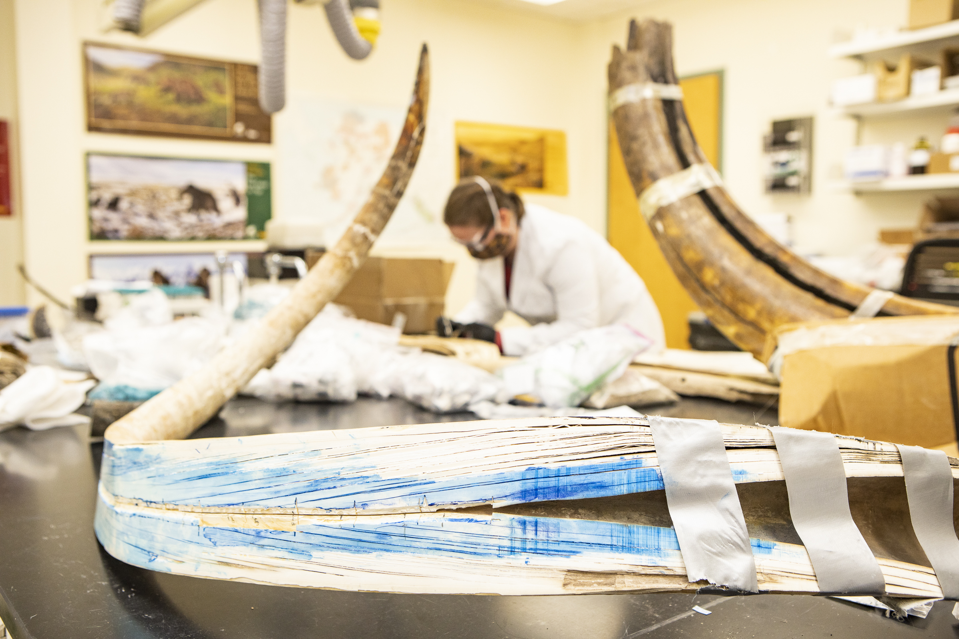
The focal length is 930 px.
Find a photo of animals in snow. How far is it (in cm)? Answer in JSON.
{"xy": [168, 197], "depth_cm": 466.9}
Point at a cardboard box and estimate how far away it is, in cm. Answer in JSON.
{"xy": [399, 291], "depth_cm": 322.5}
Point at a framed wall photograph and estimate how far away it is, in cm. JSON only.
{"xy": [172, 96], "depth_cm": 465.2}
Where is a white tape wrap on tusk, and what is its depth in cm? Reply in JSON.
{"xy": [677, 188], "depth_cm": 184.4}
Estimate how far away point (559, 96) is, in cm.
634.5
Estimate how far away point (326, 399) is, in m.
2.106
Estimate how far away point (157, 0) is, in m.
2.958
